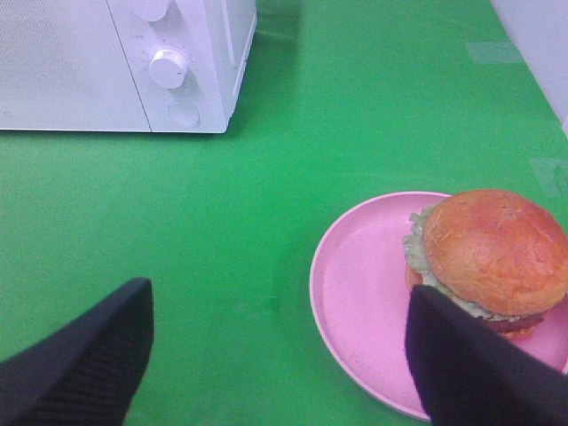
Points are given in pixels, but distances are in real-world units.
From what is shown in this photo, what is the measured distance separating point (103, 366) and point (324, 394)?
0.938ft

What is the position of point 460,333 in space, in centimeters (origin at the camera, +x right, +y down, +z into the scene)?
(3.8, 3.0, 9.8)

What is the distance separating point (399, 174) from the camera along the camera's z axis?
0.483 meters

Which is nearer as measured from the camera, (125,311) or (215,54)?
(125,311)

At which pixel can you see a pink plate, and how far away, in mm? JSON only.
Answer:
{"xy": [365, 285], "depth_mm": 390}

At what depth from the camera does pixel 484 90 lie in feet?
1.877

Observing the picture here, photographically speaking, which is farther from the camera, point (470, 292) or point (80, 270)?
point (80, 270)

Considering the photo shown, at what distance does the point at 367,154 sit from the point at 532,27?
31.2 centimetres

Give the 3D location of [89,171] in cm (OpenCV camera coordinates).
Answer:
(-22.3, -2.9, 51.0)

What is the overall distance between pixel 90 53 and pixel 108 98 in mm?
55

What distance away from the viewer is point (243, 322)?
37.6 centimetres

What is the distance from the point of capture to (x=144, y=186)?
0.490m

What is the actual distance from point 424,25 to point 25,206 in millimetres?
598

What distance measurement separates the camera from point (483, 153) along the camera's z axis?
49.9 cm

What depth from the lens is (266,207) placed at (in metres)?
0.460

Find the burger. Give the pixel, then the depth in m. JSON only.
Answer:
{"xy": [492, 248], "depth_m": 0.290}

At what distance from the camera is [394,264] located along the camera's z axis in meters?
0.403

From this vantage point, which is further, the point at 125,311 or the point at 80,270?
the point at 80,270

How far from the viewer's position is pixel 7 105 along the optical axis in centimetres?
51.4
